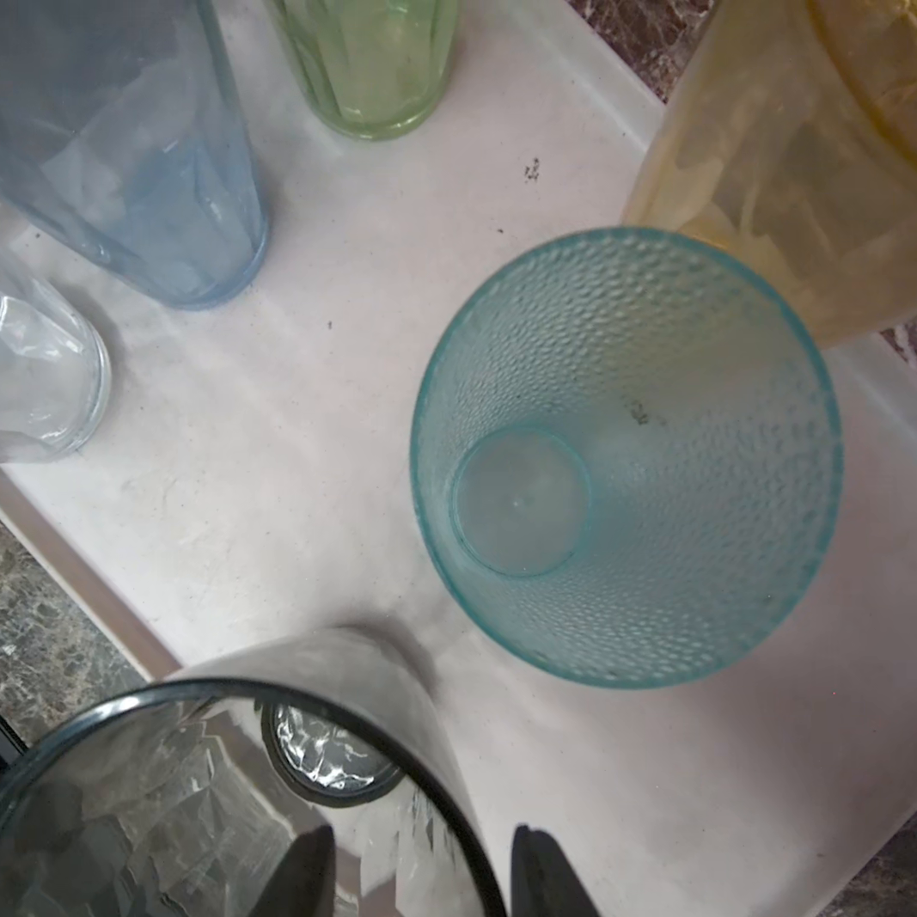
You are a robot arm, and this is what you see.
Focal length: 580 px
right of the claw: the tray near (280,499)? no
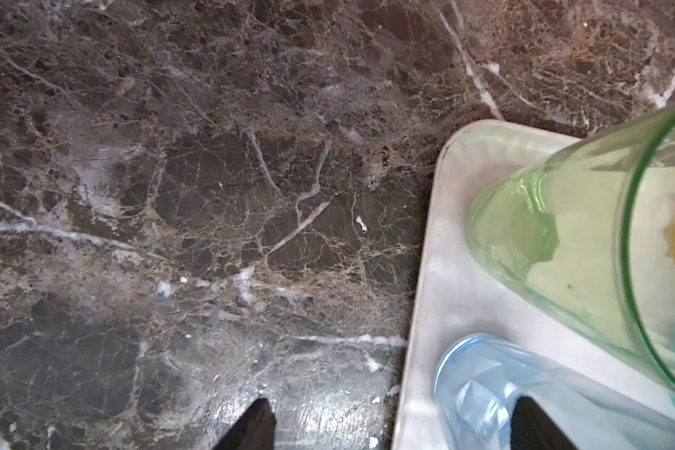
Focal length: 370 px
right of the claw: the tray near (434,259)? yes
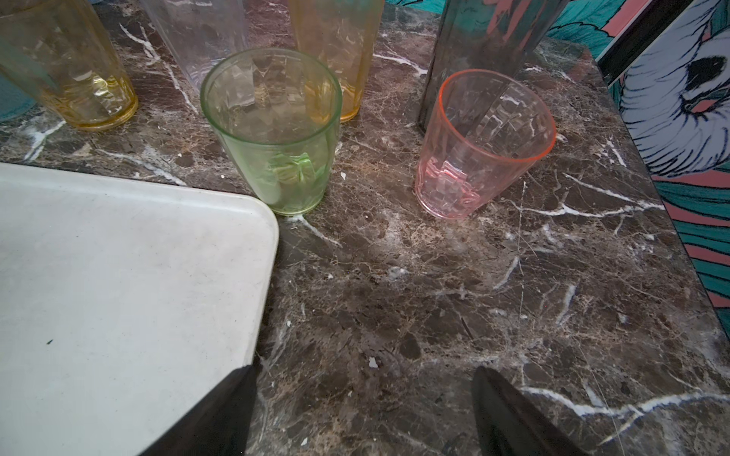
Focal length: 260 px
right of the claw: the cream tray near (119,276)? no
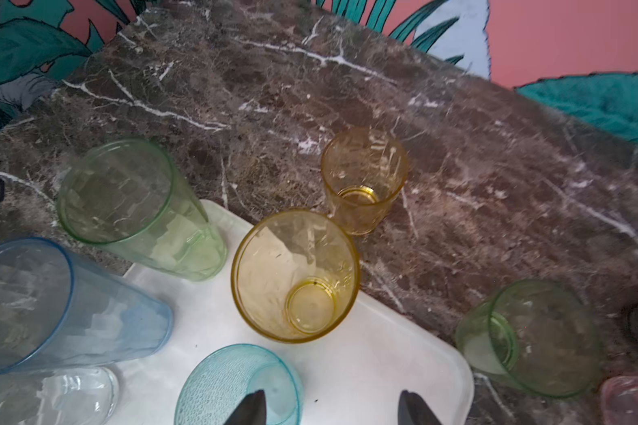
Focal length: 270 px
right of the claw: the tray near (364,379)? yes
